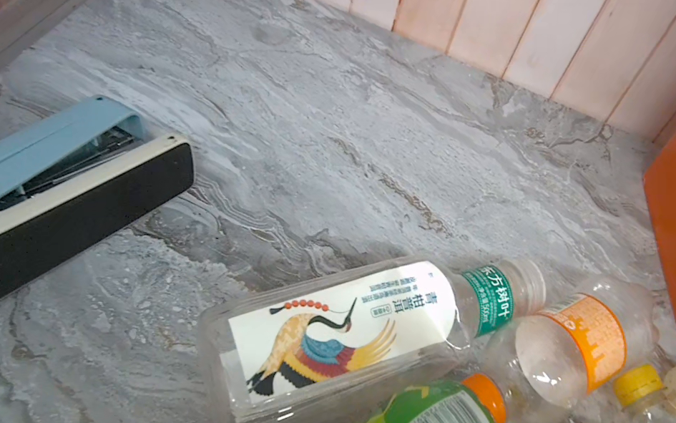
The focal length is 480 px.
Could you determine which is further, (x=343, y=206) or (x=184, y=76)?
(x=184, y=76)

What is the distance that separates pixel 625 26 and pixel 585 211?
214mm

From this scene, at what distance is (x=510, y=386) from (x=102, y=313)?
9.13 inches

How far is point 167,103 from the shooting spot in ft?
1.306

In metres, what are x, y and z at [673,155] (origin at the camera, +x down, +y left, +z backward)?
(-0.052, -0.324, -0.412)

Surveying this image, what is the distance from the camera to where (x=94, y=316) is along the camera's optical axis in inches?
11.41

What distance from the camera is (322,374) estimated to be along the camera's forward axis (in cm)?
22.4

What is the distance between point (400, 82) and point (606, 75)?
0.824 feet

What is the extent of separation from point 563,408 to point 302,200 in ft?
0.720

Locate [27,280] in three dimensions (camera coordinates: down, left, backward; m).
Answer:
(0.035, 0.154, -0.291)

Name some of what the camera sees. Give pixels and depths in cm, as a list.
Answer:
- stapler (13, 221): 27.1 cm

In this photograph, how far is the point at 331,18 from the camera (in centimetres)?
51.2

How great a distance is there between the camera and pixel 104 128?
32.7cm

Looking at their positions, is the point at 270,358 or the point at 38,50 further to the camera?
the point at 38,50

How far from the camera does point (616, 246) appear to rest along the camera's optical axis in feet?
1.281

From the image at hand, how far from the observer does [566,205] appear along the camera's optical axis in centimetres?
41.1

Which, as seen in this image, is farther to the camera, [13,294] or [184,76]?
[184,76]

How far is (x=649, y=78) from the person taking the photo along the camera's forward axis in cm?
50.1
